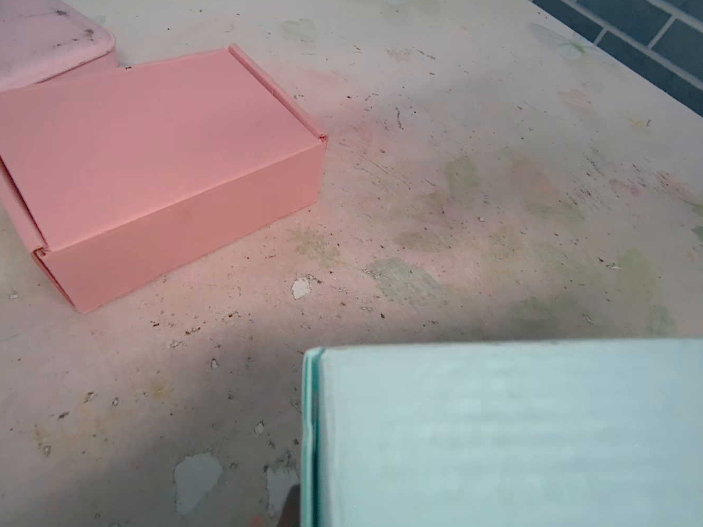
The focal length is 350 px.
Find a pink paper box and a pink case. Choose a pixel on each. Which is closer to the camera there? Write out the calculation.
Pink paper box: at (142, 164), depth ≈ 16.9 cm
Pink case: at (9, 39), depth ≈ 21.9 cm
Depths: 16.9 < 21.9
Answer: pink paper box
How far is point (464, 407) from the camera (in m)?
0.064
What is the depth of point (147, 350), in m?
0.169
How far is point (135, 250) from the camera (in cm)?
16.5
